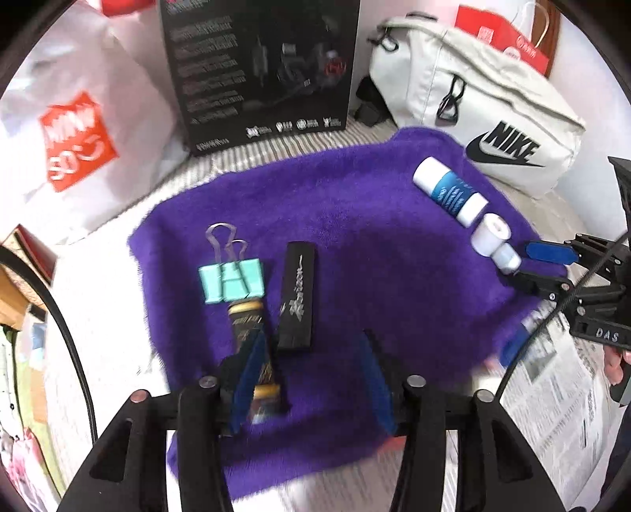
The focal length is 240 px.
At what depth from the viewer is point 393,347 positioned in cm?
15.0

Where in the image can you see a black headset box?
[260,67]

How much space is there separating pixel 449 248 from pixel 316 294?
0.127m

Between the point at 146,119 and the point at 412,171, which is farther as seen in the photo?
the point at 412,171

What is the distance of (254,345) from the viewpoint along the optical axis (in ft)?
0.339

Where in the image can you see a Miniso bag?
(75,130)

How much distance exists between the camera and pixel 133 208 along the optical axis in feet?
0.729

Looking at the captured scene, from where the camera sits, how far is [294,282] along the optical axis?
6.34 inches

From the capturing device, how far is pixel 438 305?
0.165 meters

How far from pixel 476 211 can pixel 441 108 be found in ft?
0.453

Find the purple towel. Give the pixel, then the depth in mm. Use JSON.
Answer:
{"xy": [354, 236], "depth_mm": 194}

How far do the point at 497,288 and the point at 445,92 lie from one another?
0.741ft

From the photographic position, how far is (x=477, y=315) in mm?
160

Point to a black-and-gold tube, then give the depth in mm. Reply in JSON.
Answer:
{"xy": [247, 319], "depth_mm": 149}

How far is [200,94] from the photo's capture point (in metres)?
0.191

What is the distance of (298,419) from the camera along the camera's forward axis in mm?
127

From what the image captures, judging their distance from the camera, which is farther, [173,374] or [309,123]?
[309,123]

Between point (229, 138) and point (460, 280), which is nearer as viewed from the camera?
point (460, 280)

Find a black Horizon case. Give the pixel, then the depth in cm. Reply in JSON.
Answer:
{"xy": [296, 299], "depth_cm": 15.5}

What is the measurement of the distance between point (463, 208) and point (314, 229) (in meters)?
0.140

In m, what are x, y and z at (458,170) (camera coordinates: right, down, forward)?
(0.170, -0.119, 0.224)

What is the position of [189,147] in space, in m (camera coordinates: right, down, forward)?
(-0.155, -0.160, 0.248)

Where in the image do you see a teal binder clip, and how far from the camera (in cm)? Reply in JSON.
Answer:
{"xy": [231, 281], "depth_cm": 15.8}
